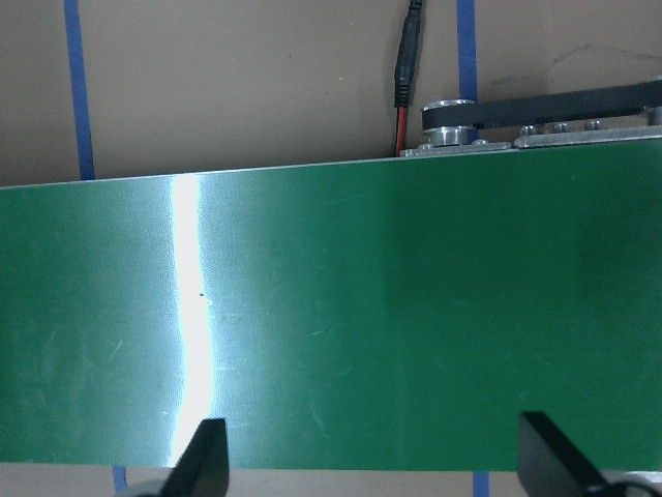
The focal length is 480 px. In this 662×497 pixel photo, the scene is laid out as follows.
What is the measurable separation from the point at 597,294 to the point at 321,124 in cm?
17.4

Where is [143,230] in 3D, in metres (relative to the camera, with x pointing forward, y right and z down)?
(0.238, -0.097, -0.008)

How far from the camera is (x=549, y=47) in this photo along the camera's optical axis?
266 mm

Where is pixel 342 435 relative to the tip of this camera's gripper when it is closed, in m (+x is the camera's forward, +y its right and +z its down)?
(0.073, -0.008, 0.032)

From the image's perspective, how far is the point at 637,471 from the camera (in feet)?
0.708

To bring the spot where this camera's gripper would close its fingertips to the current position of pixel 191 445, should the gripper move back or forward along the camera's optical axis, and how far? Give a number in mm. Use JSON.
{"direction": "back", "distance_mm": 33}

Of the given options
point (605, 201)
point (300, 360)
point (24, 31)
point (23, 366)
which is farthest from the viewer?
point (24, 31)

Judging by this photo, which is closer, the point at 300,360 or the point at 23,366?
the point at 300,360

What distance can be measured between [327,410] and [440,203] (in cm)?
11.3

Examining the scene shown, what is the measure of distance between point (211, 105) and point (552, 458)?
25.9cm

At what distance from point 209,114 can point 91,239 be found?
10.5 cm

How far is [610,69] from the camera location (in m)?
0.263

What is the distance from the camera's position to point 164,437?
0.245 metres

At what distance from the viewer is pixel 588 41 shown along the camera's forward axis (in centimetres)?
26.3

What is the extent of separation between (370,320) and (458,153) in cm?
8.7

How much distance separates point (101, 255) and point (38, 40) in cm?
16.6

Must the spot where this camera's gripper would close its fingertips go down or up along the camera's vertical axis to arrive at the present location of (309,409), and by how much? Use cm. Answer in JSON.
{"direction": "down", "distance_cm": 2.0}

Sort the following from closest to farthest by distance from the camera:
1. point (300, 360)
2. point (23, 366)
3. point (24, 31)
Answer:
point (300, 360), point (23, 366), point (24, 31)

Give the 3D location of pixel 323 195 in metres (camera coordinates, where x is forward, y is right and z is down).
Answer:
(0.224, -0.007, -0.024)

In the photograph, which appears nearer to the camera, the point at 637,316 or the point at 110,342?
the point at 637,316

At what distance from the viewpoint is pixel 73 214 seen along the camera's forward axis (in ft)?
0.794

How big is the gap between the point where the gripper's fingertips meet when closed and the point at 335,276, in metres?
0.082

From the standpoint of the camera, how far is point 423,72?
0.905 feet

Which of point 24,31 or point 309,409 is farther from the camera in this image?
point 24,31

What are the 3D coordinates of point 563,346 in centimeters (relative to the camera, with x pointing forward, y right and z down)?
(21.6, 10.2, 4.6)

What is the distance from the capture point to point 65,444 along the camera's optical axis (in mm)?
253

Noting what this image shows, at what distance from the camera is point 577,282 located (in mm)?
213
